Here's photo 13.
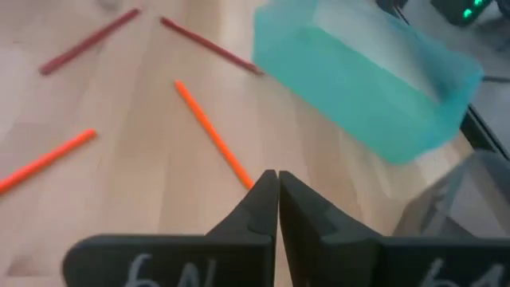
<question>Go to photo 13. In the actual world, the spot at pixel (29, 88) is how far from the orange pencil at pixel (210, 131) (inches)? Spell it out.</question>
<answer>eight inches</answer>
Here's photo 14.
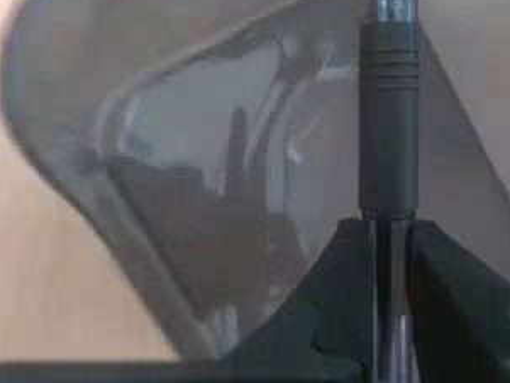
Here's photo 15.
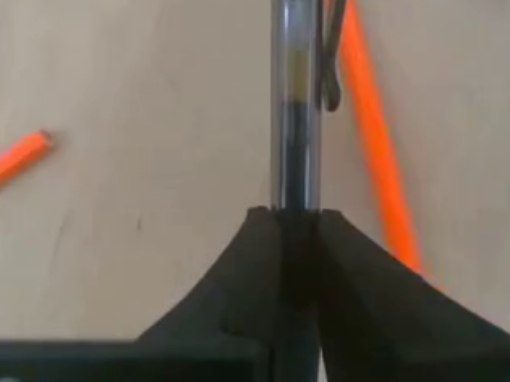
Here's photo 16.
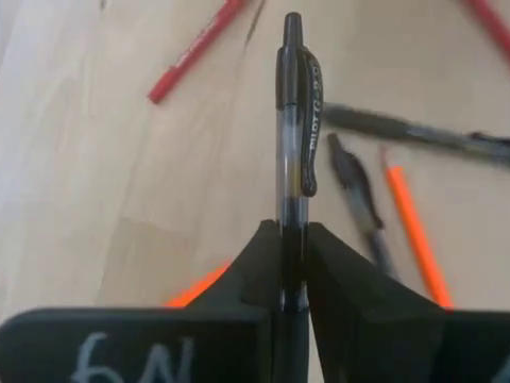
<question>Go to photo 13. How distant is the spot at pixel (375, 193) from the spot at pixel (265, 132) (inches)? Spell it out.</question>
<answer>five inches</answer>
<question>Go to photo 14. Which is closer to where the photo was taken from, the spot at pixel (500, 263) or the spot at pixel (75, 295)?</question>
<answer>the spot at pixel (75, 295)</answer>
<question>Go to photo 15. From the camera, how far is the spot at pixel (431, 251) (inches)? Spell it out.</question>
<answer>six inches</answer>
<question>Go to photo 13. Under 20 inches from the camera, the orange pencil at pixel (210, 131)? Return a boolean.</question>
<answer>true</answer>
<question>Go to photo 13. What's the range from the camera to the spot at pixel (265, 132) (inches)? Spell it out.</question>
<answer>eleven inches</answer>
